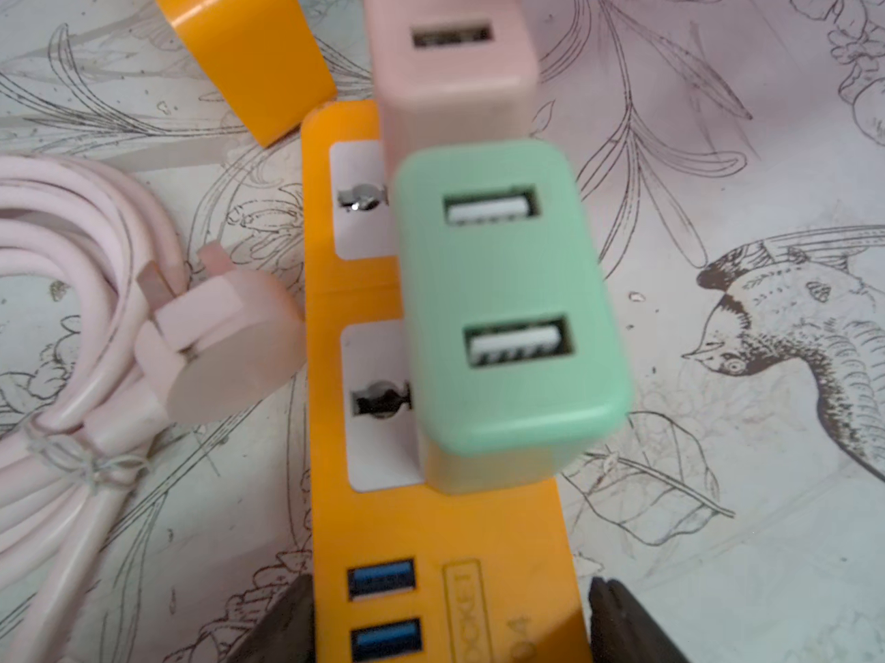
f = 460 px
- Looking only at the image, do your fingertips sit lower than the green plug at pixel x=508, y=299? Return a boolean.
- True.
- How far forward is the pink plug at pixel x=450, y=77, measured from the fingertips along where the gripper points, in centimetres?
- About 0.5 centimetres.
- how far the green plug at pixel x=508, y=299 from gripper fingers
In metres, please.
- About 0.069 metres.
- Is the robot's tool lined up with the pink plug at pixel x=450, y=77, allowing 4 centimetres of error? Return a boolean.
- False
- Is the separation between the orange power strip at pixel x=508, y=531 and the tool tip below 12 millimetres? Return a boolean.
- False
